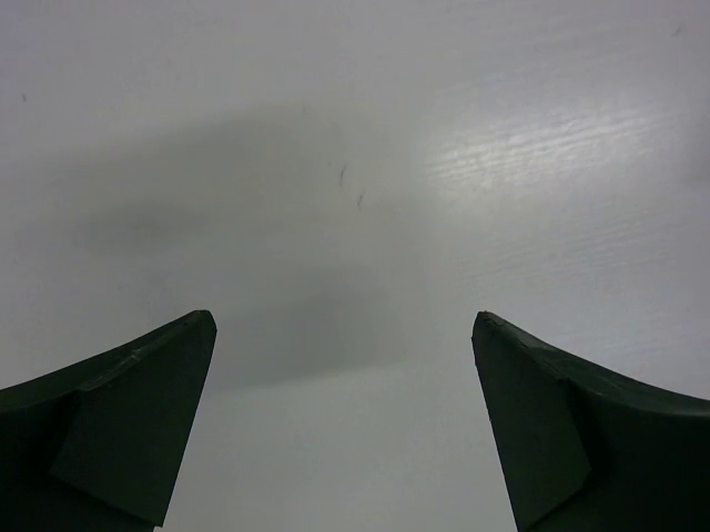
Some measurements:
Give the depth of the spot at column 418, row 132 relative to the camera. (in m) Tell me briefly.

About 0.223 metres from the camera.

Tell me the distance between the spot at column 482, row 99 and the spot at column 303, row 58. (in m) Tell me briefly.

Roughly 0.092 metres.

distance from camera to the spot at column 482, row 99 (m)? Tell me briefly.

I'd estimate 0.218 metres.

Estimate how far the spot at column 418, row 132 lies from the spot at column 622, row 28 in the physical scene. (in m) Tell me briefly.

approx 0.109 metres

How far does the spot at column 610, row 185 lie from the point of view of this shot (m)? Tell me briefly.

It's roughly 0.225 metres from the lens.

Distance of the spot at column 516, row 81 from the lens (m)? Tell me briefly.

Estimated at 0.215 metres.

i need the depth for the spot at column 240, row 245
(in m) Tell me briefly.

Roughly 0.240 metres.

Estimate depth: the spot at column 622, row 28. (in m) Tell me briefly.

Depth: 0.208 metres.

